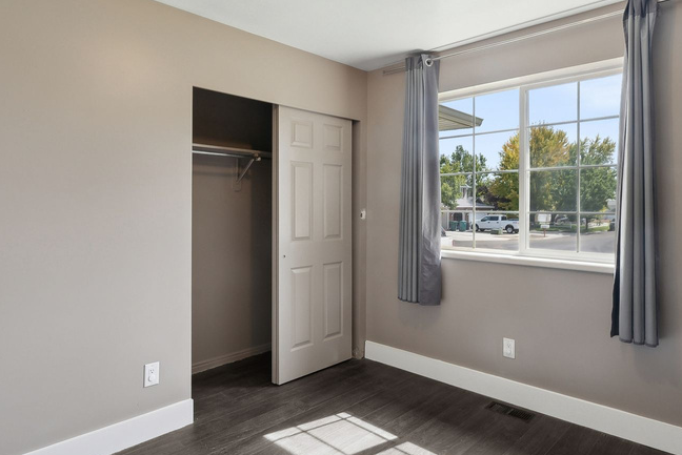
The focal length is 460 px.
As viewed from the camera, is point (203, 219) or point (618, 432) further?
point (203, 219)

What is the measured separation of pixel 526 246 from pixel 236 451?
2.18 meters

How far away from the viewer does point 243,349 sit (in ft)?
13.2

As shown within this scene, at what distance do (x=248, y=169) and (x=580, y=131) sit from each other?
2544 mm

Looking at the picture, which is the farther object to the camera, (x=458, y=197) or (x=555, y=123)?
(x=458, y=197)

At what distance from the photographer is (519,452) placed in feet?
8.21

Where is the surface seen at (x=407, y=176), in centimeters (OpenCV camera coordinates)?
(51, -40, 349)

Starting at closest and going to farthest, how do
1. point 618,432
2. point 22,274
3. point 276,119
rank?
1. point 22,274
2. point 618,432
3. point 276,119

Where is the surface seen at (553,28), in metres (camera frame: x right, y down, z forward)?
(1.32, -1.24, 2.77)

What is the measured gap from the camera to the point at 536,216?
3050 mm

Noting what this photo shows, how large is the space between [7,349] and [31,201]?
2.26 feet

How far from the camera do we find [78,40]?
7.63 ft

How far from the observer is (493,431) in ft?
8.95

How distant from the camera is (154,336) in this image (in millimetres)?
2690

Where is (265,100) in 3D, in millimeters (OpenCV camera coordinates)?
(-518, -889, 3169)

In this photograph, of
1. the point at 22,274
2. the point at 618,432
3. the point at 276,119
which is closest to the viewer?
the point at 22,274

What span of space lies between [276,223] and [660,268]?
2.37 metres

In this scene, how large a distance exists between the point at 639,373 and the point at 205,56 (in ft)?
10.3

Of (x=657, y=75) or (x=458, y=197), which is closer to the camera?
(x=657, y=75)

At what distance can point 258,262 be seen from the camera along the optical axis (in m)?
4.10

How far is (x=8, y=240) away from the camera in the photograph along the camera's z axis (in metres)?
2.16

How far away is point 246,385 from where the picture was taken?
3.41 meters

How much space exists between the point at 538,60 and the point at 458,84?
1.98 feet
